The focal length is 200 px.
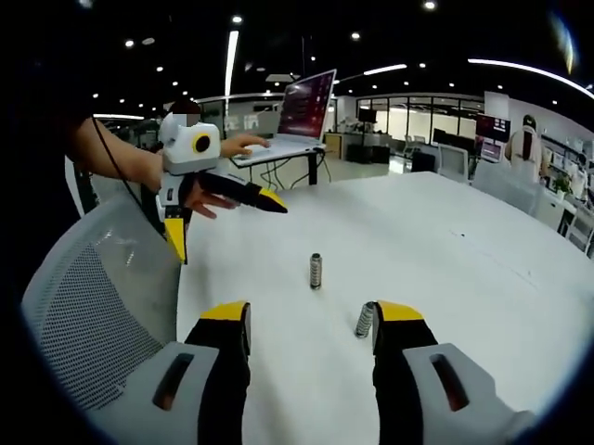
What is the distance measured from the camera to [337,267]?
0.31 m

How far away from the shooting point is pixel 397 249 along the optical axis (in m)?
0.34

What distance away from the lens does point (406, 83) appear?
4.16 meters

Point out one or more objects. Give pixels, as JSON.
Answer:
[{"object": "grey mesh chair", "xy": [103, 307]}]

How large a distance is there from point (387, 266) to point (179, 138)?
14.08 inches

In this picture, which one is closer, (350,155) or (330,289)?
(330,289)

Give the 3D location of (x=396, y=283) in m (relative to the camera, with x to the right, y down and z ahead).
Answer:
(0.139, 0.097, 0.266)

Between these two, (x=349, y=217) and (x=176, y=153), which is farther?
(x=349, y=217)

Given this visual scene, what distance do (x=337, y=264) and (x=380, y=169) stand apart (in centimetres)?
455.0

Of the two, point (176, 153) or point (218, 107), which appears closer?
point (176, 153)

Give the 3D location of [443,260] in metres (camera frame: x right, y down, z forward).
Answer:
(0.260, 0.077, 0.300)

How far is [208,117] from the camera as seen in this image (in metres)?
4.61

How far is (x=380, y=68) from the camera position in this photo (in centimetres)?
327.4

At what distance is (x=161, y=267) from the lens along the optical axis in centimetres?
25.7

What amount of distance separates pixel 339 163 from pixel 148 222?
4761mm

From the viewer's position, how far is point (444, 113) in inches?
158.55

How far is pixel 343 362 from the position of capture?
0.16 meters

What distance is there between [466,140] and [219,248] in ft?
18.60
